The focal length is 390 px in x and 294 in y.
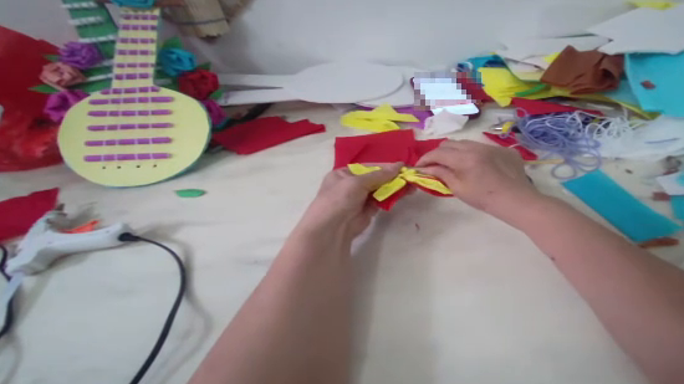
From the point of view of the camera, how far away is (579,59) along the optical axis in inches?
19.62

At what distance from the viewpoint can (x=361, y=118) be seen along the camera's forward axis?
0.606 m

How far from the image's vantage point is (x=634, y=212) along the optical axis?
0.343 meters

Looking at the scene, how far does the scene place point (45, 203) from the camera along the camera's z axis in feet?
1.948

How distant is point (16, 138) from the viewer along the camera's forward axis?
69.2cm

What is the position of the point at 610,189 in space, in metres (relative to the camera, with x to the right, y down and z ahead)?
(0.285, -0.003, 0.376)

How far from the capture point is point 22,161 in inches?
26.95

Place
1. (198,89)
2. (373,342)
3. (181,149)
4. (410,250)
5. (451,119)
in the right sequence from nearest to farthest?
(373,342) < (410,250) < (451,119) < (181,149) < (198,89)

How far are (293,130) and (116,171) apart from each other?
0.245m

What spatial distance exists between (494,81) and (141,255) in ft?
1.824

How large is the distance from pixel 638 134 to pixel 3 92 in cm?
88.7

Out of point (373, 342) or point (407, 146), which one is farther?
point (407, 146)

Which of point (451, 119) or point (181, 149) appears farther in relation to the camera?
point (181, 149)

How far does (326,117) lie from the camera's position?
2.182 ft

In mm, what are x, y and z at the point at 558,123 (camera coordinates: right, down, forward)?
(271, -114, 443)

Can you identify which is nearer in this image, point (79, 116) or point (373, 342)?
point (373, 342)

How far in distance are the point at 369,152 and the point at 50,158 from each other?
1.627 feet

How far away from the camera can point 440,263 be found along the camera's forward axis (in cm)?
34.7

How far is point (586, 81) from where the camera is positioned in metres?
0.461

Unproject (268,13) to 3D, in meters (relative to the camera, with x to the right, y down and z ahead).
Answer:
(-0.127, -0.413, 0.673)

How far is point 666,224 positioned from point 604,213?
53 mm

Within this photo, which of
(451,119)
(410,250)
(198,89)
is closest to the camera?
(410,250)

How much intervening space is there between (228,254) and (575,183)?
379 mm
